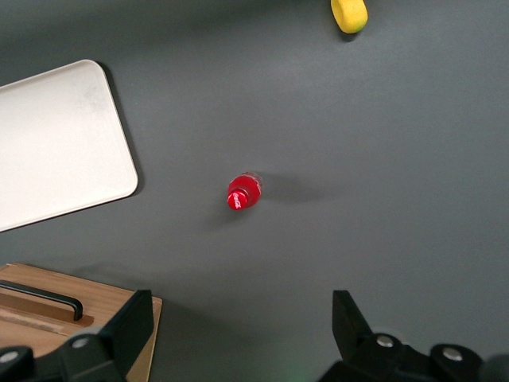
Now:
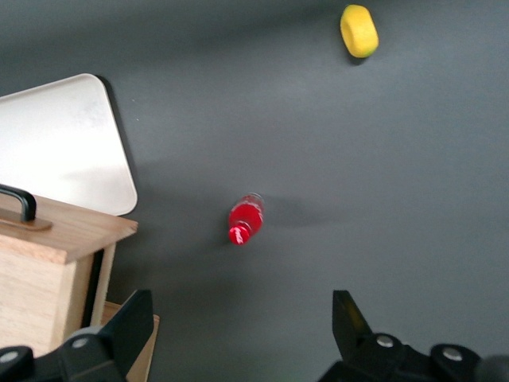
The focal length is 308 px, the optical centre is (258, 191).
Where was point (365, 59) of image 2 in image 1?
[356, 34]
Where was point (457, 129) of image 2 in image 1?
[449, 100]
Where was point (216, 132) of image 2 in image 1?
[213, 112]
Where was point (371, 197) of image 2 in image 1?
[368, 171]
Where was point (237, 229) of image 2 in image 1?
[235, 194]
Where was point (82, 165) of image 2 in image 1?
[84, 149]
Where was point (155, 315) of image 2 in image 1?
[157, 298]
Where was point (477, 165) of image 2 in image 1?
[470, 135]
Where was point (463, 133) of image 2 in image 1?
[455, 103]
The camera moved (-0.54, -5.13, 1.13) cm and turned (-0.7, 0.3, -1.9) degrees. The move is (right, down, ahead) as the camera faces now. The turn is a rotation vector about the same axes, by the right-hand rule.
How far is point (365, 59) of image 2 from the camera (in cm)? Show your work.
In image 1: (356, 34)
Lens distortion: small
Without the rotation = (356, 34) rotated by (0.7, -0.3, 1.9) degrees = (360, 33)
Parallax in y = 33 - 59 = -26 px
Pixels from centre = 33 - 191 = -158 px
Depth = (focal length * move down - pixels from centre * move ahead) / parallax = (308 * (-5.13) - (-158) * 1.13) / (-26) = (-1580.04 - (-178.54)) / (-26) = -1401.5 / (-26) = 53.9 cm
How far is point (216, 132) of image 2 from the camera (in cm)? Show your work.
In image 1: (213, 112)
Lens distortion: small
Without the rotation = (213, 112) rotated by (0.7, -0.3, 1.9) degrees = (214, 106)
Parallax in y = 106 - 132 = -26 px
Pixels from centre = 106 - 191 = -85 px
Depth = (focal length * move down - pixels from centre * move ahead) / parallax = (308 * (-5.13) - (-85) * 1.13) / (-26) = (-1580.04 - (-96.05)) / (-26) = -1483.99 / (-26) = 57.1 cm
